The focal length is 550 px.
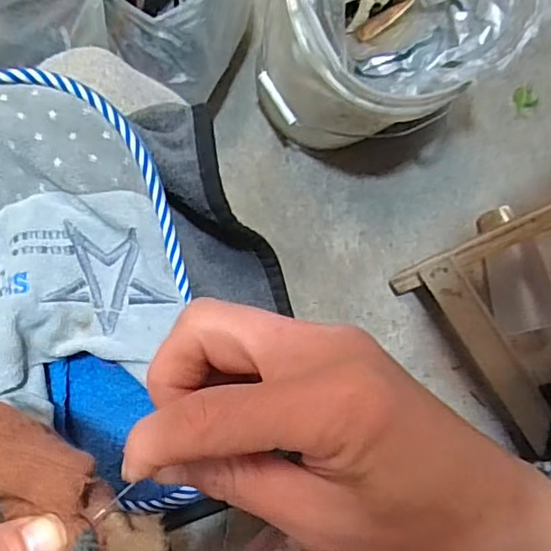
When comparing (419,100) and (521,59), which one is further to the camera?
(521,59)

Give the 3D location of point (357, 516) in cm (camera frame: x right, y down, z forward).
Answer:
(2.2, 6.9, 15.2)

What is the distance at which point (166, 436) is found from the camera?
150 millimetres

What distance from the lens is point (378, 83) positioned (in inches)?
30.32

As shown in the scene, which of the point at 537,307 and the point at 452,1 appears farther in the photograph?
the point at 537,307

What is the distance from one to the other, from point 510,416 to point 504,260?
0.230 metres

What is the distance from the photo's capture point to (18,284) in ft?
0.786

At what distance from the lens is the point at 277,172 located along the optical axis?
84.9cm

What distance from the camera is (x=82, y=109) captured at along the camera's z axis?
0.852 feet

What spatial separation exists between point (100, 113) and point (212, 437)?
179 millimetres

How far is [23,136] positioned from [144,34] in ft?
1.538

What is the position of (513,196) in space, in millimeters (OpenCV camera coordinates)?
(336, -99, 955)

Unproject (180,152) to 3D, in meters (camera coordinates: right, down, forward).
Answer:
(-0.051, -0.058, 0.289)

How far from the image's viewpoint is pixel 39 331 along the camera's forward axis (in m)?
0.246

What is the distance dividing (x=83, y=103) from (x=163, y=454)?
0.181 meters

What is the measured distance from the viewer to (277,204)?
2.766 feet

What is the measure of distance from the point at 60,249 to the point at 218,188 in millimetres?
84

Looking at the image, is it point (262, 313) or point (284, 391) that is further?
point (262, 313)

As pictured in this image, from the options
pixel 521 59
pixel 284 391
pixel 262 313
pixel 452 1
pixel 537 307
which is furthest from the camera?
pixel 521 59

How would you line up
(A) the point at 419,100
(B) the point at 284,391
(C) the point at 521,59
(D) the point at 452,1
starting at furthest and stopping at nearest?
(C) the point at 521,59 → (D) the point at 452,1 → (A) the point at 419,100 → (B) the point at 284,391

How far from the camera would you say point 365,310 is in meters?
0.868

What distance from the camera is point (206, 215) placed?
0.298 m

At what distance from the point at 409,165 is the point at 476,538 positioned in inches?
31.93
